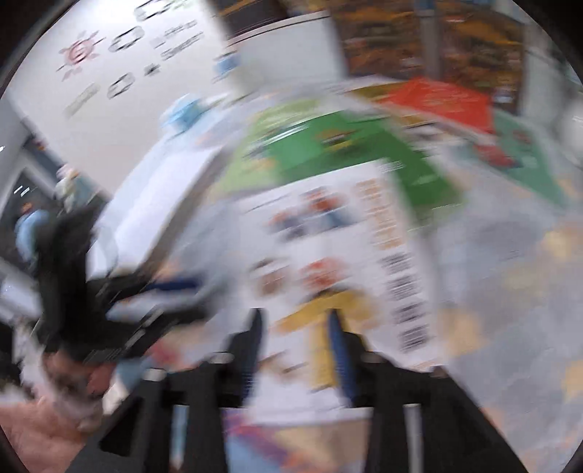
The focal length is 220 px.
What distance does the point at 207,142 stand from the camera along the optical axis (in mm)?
390

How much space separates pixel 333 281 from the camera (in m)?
0.18

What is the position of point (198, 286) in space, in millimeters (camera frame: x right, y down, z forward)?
(-93, 29, 205)

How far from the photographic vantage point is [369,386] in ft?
0.21

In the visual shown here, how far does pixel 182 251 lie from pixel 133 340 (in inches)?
6.34

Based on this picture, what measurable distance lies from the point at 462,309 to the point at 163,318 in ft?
0.75

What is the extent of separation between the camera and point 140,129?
1.04 m

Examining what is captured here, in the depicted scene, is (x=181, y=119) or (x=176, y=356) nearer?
(x=176, y=356)

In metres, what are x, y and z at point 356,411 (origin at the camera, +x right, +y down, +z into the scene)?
(0.045, 0.112, 0.130)

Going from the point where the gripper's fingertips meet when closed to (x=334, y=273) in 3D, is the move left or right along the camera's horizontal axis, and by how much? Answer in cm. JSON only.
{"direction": "right", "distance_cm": 3.3}

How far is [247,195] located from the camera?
264 millimetres

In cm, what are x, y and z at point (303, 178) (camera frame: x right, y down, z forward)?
(1.1, -8.4, 22.9)

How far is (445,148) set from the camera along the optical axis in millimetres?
196

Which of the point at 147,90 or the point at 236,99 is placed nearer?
the point at 236,99

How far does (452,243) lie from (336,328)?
13.9cm

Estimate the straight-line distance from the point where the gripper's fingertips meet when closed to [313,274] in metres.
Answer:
0.07

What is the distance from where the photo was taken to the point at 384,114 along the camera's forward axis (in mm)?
240

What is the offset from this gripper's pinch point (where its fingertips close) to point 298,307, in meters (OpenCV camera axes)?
(0.003, 0.004, 0.051)

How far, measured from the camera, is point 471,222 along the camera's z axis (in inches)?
6.22

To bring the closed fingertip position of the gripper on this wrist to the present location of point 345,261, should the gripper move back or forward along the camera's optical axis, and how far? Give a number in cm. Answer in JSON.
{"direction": "forward", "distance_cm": 5.8}

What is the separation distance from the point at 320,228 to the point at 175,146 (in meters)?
0.53

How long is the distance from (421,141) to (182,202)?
323mm

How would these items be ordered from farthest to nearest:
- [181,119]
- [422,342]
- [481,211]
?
1. [181,119]
2. [481,211]
3. [422,342]

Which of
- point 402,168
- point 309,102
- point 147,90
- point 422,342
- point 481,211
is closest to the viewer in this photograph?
point 422,342

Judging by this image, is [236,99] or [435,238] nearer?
[435,238]

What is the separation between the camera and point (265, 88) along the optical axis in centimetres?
49.0

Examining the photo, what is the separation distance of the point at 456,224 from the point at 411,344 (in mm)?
115
